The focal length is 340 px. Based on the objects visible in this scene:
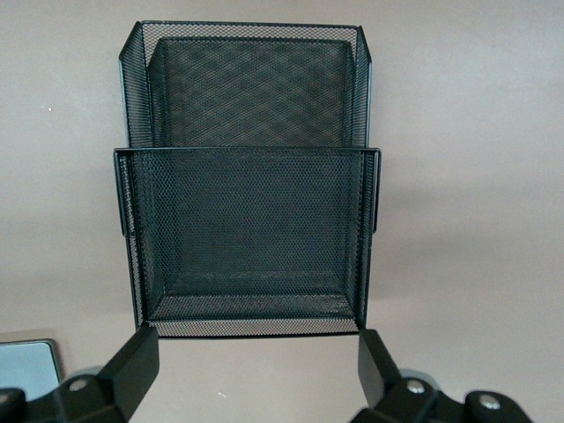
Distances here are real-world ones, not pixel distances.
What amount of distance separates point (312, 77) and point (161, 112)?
20.2 cm

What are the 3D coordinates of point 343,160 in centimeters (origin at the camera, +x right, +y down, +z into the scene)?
(8.2, -7.3, 47.6)

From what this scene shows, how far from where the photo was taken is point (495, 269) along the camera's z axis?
525 millimetres

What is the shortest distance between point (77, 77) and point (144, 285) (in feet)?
0.95

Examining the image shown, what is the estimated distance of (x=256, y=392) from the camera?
55.7 centimetres

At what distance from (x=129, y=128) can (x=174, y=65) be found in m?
0.15

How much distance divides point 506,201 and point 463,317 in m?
0.19

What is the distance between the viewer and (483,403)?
95 millimetres

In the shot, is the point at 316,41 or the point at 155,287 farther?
the point at 316,41

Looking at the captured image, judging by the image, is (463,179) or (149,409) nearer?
(463,179)

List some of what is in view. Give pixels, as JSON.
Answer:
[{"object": "two-tier mesh basket", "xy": [247, 176]}]

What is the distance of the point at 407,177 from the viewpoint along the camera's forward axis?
48.7 centimetres

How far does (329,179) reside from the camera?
0.48m

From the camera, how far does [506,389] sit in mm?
576

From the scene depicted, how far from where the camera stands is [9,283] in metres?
0.50

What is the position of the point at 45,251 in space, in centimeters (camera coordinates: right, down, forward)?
(-34.5, 5.6, 48.8)

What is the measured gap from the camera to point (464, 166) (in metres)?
0.49

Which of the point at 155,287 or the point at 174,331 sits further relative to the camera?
the point at 155,287
